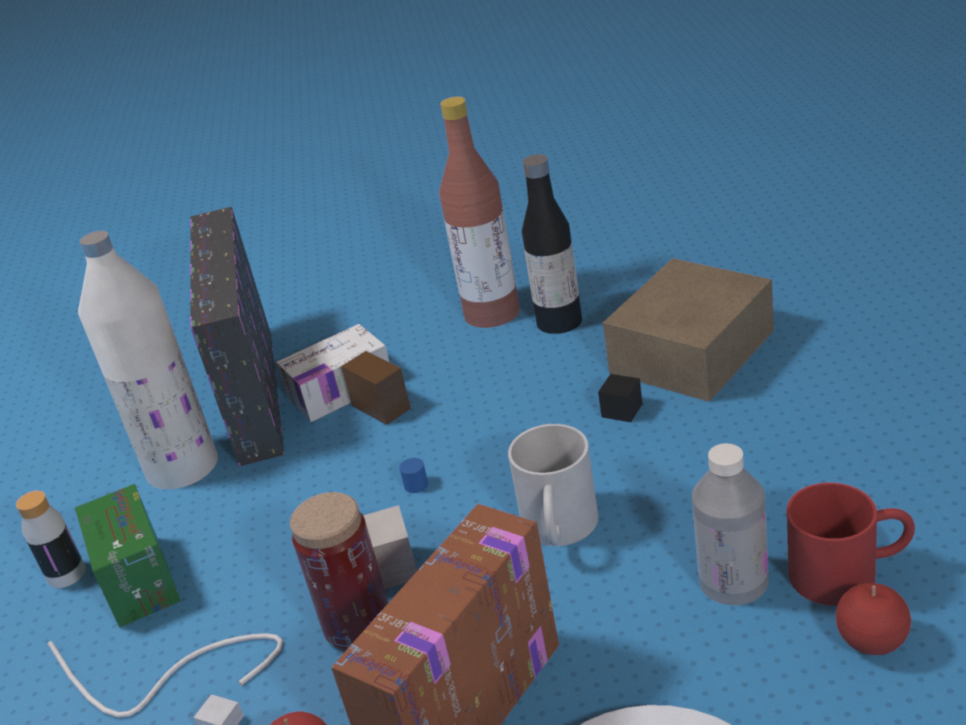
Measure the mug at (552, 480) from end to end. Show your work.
Actual size ≈ 12.3 cm
Endpoints: (543, 424), (563, 544)
Size in the image = √((563 - 543)² + (544 - 424)²) = 122 px
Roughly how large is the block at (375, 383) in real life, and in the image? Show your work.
Actual size ≈ 9.4 cm
Endpoints: (366, 351), (387, 425)
Size in the image = √((387 - 366)² + (425 - 351)²) = 77 px
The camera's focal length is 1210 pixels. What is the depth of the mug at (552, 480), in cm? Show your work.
Depth = focal length × actual size / size in the image = 1210 × 12.3 / 122 = 122.0 cm
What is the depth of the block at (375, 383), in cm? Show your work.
Depth = focal length × actual size / size in the image = 1210 × 9.4 / 77 = 147.7 cm
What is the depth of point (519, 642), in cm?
104.7
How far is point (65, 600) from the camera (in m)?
1.277
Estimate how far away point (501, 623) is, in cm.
101.2
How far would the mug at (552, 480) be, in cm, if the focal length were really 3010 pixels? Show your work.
Depth = focal length × actual size / size in the image = 3010 × 12.3 / 122 = 303.5 cm
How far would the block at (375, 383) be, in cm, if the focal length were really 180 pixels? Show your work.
Depth = focal length × actual size / size in the image = 180 × 9.4 / 77 = 22.0 cm
